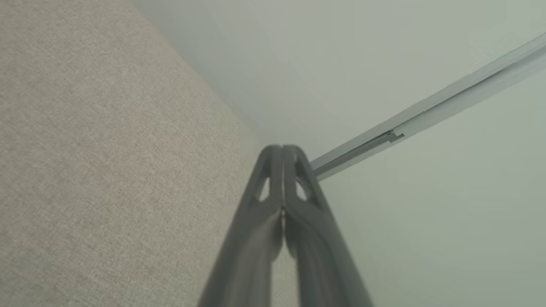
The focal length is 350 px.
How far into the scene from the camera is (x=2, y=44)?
206mm

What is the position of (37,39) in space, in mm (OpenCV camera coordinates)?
(-158, -76, 227)

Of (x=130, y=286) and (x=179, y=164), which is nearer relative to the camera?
(x=130, y=286)

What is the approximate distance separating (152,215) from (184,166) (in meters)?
0.056

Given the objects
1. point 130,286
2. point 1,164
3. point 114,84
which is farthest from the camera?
point 114,84

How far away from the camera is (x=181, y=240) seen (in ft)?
0.828

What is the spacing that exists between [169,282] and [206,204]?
0.231 ft

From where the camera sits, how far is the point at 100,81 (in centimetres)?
25.5

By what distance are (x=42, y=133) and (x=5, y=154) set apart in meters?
0.024

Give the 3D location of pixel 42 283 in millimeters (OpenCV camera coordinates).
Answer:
(-110, 62, 176)

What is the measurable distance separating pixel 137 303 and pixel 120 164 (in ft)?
0.281

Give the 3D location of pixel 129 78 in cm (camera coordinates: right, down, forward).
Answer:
(-11.8, -6.2, 28.3)

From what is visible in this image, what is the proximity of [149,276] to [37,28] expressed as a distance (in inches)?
7.15

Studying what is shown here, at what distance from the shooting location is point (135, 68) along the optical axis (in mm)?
296

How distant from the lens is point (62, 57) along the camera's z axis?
23.8 cm

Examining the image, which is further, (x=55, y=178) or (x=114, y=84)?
(x=114, y=84)

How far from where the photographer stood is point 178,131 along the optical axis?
302mm

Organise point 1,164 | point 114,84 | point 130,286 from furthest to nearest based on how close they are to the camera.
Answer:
point 114,84, point 130,286, point 1,164

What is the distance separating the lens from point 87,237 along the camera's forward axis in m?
0.202

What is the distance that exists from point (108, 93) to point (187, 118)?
79 mm

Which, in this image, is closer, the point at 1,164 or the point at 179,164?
the point at 1,164

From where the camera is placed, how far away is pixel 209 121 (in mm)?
352

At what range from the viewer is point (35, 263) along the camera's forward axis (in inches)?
6.94
